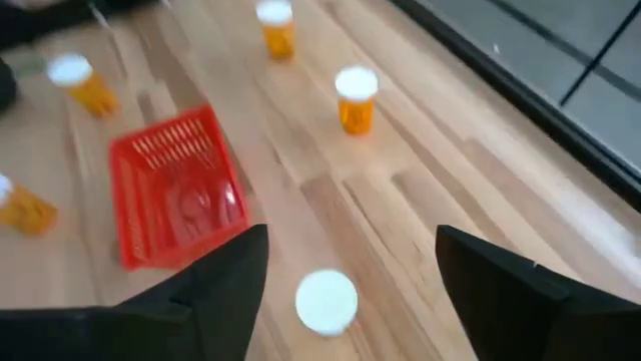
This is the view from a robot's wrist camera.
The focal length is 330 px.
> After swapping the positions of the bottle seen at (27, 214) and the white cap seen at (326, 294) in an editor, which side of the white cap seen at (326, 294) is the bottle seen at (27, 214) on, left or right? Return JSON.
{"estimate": "right"}
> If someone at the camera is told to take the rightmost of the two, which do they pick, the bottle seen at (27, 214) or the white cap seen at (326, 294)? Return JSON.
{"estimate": "the white cap"}
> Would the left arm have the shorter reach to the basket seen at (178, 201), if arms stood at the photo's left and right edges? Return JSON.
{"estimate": "yes"}
